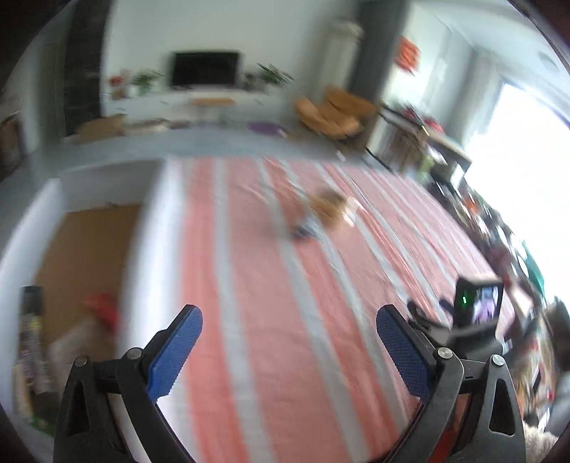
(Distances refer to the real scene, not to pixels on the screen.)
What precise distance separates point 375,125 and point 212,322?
2.585 m

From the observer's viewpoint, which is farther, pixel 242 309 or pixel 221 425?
pixel 242 309

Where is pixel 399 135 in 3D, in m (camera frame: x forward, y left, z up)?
(1.875, -1.157, 1.139)

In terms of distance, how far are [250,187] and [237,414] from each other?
443 millimetres

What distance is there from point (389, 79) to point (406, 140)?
2.512 feet

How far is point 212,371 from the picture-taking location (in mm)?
219

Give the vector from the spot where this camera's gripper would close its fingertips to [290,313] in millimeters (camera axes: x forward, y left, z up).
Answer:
(167, -4, -62)

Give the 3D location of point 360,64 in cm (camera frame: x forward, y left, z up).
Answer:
(187.6, -87.0, 216.3)

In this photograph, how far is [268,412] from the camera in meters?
0.199

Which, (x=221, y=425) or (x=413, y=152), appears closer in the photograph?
(x=221, y=425)

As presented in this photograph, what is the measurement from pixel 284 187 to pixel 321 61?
8.909 feet

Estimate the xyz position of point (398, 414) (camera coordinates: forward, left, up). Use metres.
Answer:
(0.210, -0.155, -0.236)

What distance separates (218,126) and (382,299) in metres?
2.486

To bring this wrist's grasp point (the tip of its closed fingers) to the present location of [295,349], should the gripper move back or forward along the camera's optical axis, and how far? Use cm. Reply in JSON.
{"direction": "forward", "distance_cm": 13.3}

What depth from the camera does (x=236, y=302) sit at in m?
0.292

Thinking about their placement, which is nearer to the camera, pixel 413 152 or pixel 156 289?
pixel 156 289

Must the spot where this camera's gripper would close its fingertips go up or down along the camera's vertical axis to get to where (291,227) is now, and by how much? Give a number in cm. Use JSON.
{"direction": "up", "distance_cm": 6.8}

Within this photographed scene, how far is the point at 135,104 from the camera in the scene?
5.607ft

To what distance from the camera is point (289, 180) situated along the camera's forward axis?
54.9 centimetres

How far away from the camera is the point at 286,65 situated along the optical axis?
2060 millimetres

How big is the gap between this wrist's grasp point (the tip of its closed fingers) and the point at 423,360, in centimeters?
8.5

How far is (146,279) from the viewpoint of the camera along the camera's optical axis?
0.197 m

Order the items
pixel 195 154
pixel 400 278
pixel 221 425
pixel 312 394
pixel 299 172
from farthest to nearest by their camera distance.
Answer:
1. pixel 195 154
2. pixel 299 172
3. pixel 400 278
4. pixel 312 394
5. pixel 221 425

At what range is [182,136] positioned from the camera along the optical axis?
1.846 meters

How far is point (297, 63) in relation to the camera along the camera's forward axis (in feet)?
6.770

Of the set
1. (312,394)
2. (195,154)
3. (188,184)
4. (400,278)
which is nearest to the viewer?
(312,394)

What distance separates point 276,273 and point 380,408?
25.8 cm
